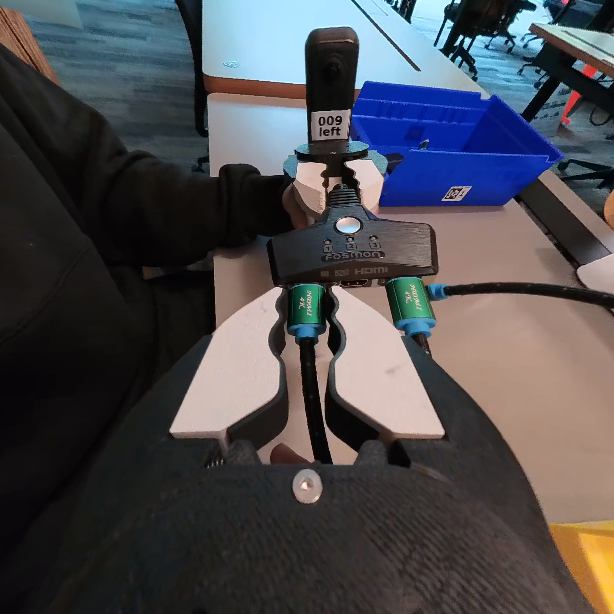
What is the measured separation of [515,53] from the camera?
150.74 inches

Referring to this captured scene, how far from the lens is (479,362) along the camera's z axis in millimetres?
319

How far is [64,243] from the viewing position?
0.716 ft

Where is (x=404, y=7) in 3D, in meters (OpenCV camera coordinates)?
(1.116, -3.424, 2.942)

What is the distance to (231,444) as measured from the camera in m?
0.060

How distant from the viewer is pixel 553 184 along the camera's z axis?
0.570m

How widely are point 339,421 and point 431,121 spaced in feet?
2.126

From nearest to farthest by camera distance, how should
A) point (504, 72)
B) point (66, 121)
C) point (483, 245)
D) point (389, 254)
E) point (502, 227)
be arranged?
1. point (389, 254)
2. point (66, 121)
3. point (483, 245)
4. point (502, 227)
5. point (504, 72)

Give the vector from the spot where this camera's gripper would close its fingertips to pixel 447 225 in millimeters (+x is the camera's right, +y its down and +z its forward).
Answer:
(242, -132, 300)

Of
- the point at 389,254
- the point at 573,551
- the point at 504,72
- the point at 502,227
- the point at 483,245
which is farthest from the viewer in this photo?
the point at 504,72

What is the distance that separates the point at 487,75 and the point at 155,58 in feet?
12.269

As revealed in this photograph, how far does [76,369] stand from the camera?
0.213 metres

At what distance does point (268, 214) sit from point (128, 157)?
181 mm

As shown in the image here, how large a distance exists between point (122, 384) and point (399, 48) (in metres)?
1.179

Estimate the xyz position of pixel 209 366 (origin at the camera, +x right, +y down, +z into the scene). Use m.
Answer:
(-0.031, 0.019, 0.081)

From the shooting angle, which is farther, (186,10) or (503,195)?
(186,10)

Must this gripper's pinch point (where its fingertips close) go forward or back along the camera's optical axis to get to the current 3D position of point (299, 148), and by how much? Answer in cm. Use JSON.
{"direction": "forward", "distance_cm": 11.3}

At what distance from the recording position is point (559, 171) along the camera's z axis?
2.159 meters

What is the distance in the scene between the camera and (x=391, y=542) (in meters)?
0.043

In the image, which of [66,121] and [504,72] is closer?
[66,121]

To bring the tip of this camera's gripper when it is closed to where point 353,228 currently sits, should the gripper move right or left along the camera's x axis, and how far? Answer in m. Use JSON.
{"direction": "right", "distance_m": 0.028}

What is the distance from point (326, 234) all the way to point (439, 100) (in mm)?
546

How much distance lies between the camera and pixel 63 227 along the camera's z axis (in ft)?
0.730

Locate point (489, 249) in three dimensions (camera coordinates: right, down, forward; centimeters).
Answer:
(30.4, -9.6, 43.0)

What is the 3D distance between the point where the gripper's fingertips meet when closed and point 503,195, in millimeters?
522

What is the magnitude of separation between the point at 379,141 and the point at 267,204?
1.198ft
